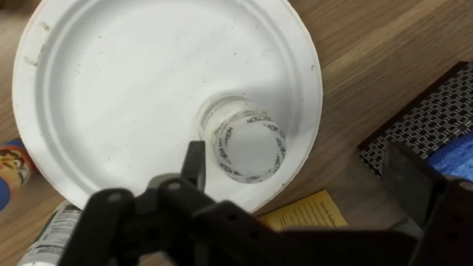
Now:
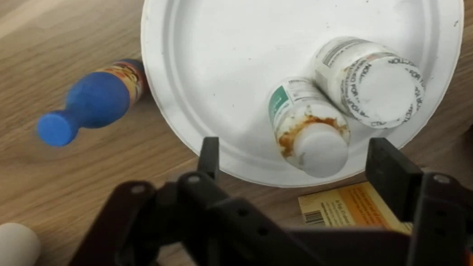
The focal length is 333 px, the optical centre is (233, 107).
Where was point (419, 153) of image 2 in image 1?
[316, 178]
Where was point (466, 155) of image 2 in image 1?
[359, 173]
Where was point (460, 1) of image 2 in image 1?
[311, 48]
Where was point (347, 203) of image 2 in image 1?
hidden
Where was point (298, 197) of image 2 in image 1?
hidden
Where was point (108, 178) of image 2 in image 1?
[25, 250]
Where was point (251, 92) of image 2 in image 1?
[145, 150]
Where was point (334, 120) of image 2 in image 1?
hidden
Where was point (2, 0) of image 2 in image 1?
out of view
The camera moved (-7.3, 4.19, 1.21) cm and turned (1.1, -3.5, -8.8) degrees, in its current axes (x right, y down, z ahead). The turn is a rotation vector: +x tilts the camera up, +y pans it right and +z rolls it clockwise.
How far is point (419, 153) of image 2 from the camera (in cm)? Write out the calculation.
Match in image 1: (316, 178)
Lens distortion: small
With the camera's turn undone = (316, 178) rotated by (-1.1, 3.5, 8.8) degrees = (326, 200)
Disparity in x = 326 - 419 = -93 px
Pixels from centre = 326 - 233 = 93 px
Depth = (focal length × move right - pixels from centre × move ahead) / disparity = (333 × (-7.3) - 93 × 1.21) / (-93) = (-2430.9 - 112.53) / (-93) = -2543.43 / (-93) = 27.3 cm
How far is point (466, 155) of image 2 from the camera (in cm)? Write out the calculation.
Match in image 1: (359, 173)
Lens distortion: small
With the camera's turn undone = (359, 173) rotated by (-1.1, 3.5, 8.8) degrees = (371, 202)
Disparity in x = 371 - 466 = -95 px
Pixels from centre = 371 - 233 = 138 px
Depth = (focal length × move right - pixels from centre × move ahead) / disparity = (333 × (-7.3) - 138 × 1.21) / (-95) = (-2430.9 - 166.98) / (-95) = -2597.88 / (-95) = 27.3 cm
